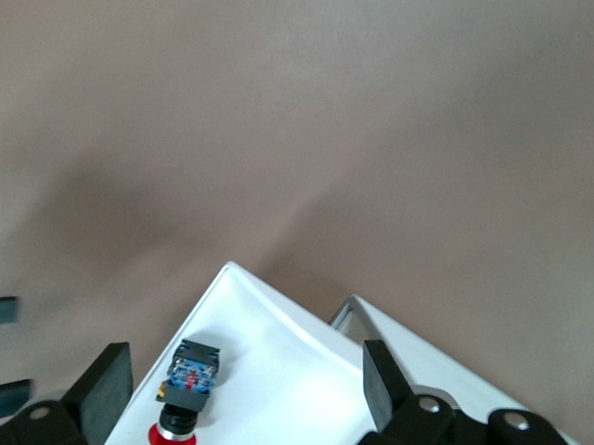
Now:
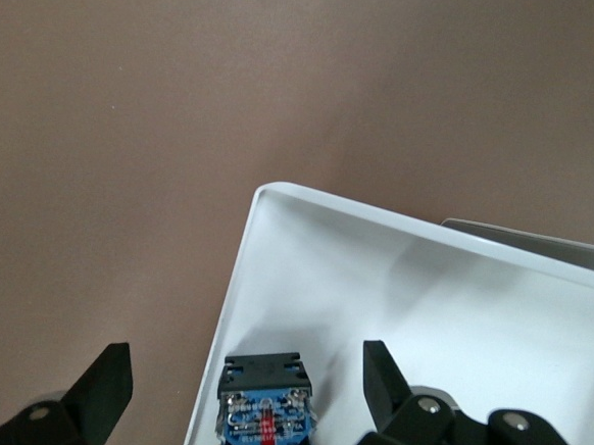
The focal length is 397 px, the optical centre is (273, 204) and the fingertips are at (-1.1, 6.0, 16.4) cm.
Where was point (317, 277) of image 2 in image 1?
[242, 313]
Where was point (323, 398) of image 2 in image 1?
[225, 374]
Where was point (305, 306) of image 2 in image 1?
[232, 328]
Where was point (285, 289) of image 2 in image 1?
[224, 316]
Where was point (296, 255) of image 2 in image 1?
[236, 304]
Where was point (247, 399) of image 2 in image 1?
[186, 363]
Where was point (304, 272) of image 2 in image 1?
[237, 309]
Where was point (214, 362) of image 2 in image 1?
[176, 340]
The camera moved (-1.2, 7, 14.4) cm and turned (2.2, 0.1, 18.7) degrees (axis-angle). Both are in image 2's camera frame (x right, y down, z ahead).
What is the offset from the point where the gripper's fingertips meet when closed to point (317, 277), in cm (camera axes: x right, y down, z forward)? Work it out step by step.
Same point in image 1: (242, 313)
Lens distortion: small
With the camera's turn undone = (242, 313) rotated by (-2.2, -0.1, -18.7) degrees = (280, 334)
Parallax in y = 334 - 277 = 57 px
Pixels from centre = 334 - 204 = 130 px
Depth = (focal length * move down - pixels from centre * move ahead) / parallax = (397 * 7 - 130 * 14.4) / 57 = (2779 - 1872) / 57 = 907 / 57 = 15.9 cm
Right of the camera = (x - centre x) * depth / focal length = (317 - 273) * 15.9 / 397 = 1.8 cm
Down from the camera = (y - centre y) * depth / focal length = (277 - 204) * 15.9 / 397 = 2.9 cm
Offset = (right, down, depth) - fingertips = (1.8, 2.9, 15.9) - (-1.1, 6.0, 16.4) = (2.9, -3.1, -0.5) cm
If I closed now, would that point be between the fingertips? no
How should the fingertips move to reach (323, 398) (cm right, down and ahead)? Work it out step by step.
Same point in image 1: (225, 374)
Lens distortion: small
With the camera's turn undone = (225, 374) rotated by (-2.2, -0.1, -18.7) degrees = (284, 399)
Parallax in x = 284 - 323 = -39 px
Pixels from centre = 284 - 273 = 11 px
Depth = (focal length * move right - pixels from centre * move ahead) / parallax = (397 * (-1.2) - 11 * 14.4) / (-39) = (-476.4 - 158.4) / (-39) = -634.8 / (-39) = 16.3 cm
Right of the camera = (x - centre x) * depth / focal length = (323 - 273) * 16.3 / 397 = 2.1 cm
Down from the camera = (y - centre y) * depth / focal length = (398 - 204) * 16.3 / 397 = 8.0 cm
Offset = (right, down, depth) - fingertips = (2.1, 8.0, 16.3) - (-1.1, 6.0, 16.4) = (3.2, 2.0, -0.1) cm
If I closed now, would that point be between the fingertips? no
